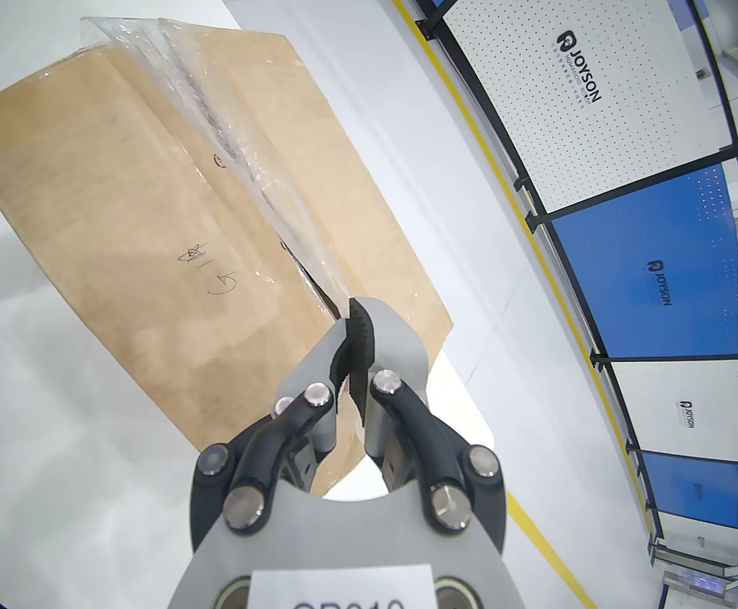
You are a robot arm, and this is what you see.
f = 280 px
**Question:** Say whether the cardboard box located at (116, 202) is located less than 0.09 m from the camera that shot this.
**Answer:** No

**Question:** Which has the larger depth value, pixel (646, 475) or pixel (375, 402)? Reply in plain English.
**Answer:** Given pixel (646, 475) and pixel (375, 402), the farther one from the lens is pixel (646, 475).

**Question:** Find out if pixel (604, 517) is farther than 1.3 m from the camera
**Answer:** Yes

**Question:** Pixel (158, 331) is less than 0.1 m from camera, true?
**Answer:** No

